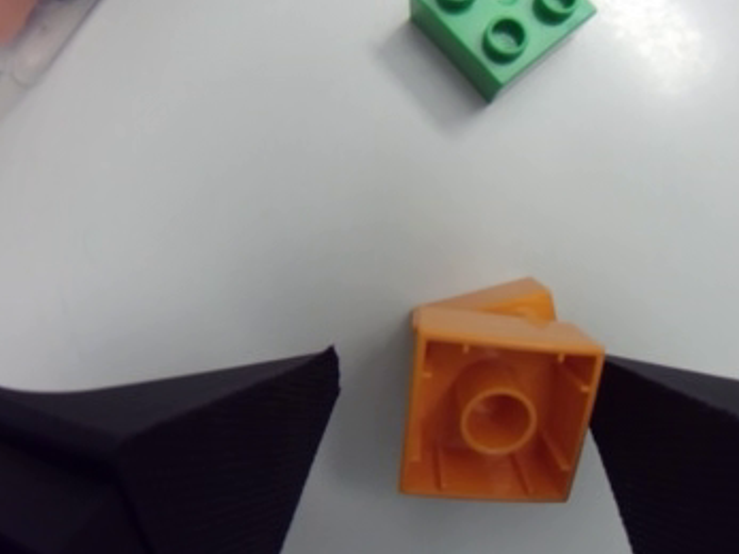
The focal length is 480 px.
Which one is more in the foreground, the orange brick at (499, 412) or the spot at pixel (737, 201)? orange brick at (499, 412)
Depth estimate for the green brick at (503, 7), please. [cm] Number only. 9.1
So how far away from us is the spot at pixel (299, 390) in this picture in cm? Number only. 9.5
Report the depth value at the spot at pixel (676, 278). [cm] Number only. 11.3
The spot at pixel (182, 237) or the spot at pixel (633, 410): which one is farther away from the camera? spot at pixel (182, 237)
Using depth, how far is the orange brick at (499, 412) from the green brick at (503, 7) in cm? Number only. 8.3
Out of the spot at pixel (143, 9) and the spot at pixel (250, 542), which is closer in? spot at pixel (250, 542)
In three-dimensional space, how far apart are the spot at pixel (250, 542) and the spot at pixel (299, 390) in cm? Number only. 3.2
